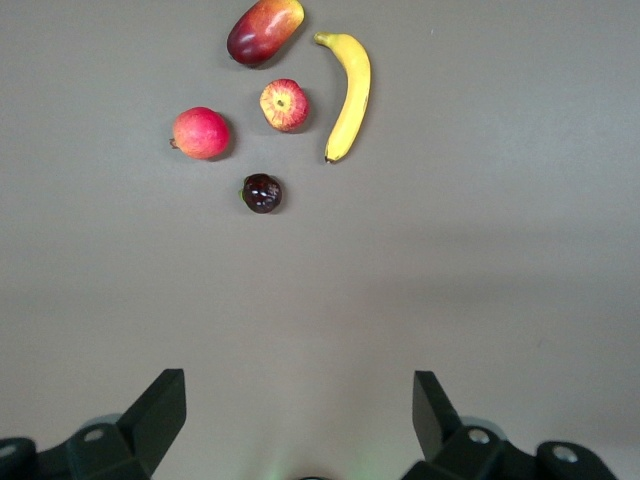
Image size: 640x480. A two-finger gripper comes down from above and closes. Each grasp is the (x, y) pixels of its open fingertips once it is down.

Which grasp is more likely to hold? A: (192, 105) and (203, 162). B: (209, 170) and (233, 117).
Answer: A

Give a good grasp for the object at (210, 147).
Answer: [[194, 163], [209, 103]]

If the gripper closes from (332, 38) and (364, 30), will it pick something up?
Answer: No

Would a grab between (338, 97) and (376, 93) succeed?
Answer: Yes

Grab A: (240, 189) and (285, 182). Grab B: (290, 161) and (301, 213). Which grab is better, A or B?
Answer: A

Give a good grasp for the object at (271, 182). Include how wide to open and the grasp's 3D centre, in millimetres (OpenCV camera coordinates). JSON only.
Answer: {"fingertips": [[259, 166], [269, 218]], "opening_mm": 82, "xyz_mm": [-92, -80, 607]}

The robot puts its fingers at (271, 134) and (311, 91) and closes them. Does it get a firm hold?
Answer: Yes

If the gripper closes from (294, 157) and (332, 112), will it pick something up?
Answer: No

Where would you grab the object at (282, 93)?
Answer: [[264, 125], [308, 88]]

